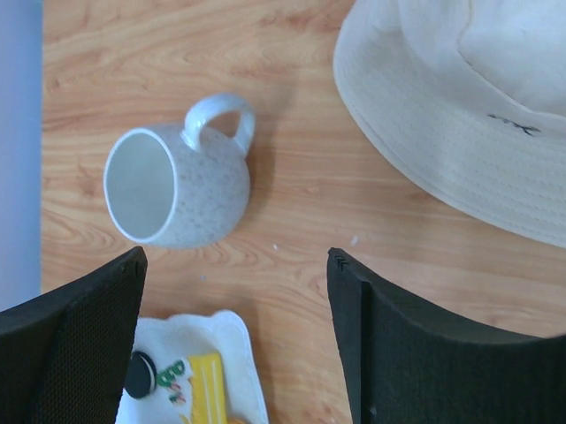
If this photo were flipped top-to-bottom, would the bucket hat appear to the right or left of the speckled white mug?

right

Which way should a wrist camera swing, left or right, to re-center its view from the bucket hat to the speckled white mug?

left

